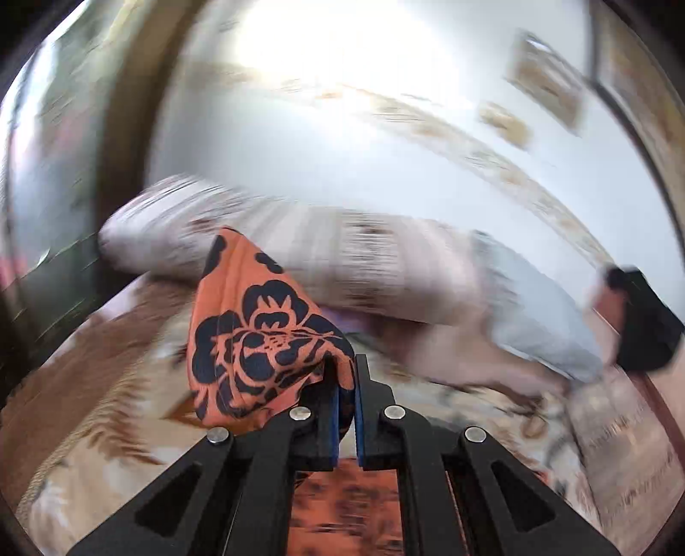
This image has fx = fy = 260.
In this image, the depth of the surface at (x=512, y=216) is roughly 68 cm.
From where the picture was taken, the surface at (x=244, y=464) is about 5 cm away.
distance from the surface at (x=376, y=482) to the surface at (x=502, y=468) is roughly 33 cm
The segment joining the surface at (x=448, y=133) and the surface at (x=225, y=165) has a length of 67 cm.
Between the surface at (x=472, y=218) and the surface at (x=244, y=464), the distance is 82 cm.
